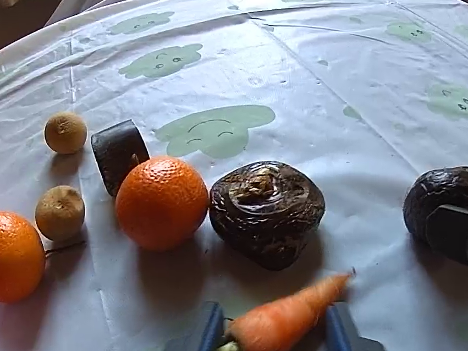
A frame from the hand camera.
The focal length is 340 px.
> is the large dark knobbly bulb less than 0.029 metres across
Format: JSON
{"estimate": false}
> Considering only the image's vertical axis, to reach the large dark knobbly bulb, which way does the small carrot need to move? Format: JSON
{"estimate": "up"}
